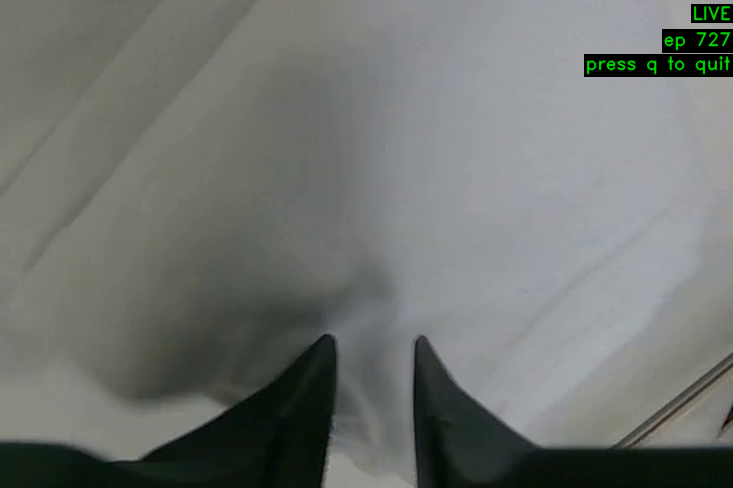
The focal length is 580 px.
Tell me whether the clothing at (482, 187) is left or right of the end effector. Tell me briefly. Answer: Hmm, right.
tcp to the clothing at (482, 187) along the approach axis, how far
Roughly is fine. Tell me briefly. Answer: About 6cm, forward only.
